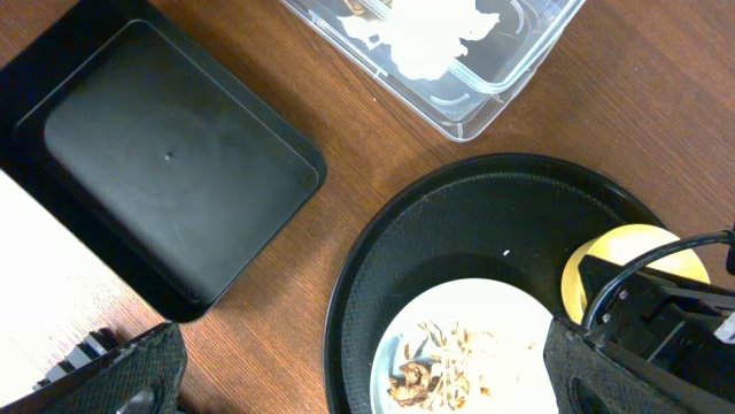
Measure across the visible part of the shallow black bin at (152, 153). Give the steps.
Physical span ~ 26.1 cm
Edges: (32, 43), (258, 249)
Span in pixels = sqrt((258 - 32)**2 + (249 - 43)**2) = 306 px
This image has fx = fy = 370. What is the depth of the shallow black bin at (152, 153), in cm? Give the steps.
Distance = focal length * physical span / span in pixels = 370 * 26.1 / 306 = 31.6 cm
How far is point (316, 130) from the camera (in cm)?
36.6
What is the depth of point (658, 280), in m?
0.25
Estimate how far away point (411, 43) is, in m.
0.36
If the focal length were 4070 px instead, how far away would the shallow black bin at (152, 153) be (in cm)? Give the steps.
Distance = focal length * physical span / span in pixels = 4070 * 26.1 / 306 = 347.1 cm
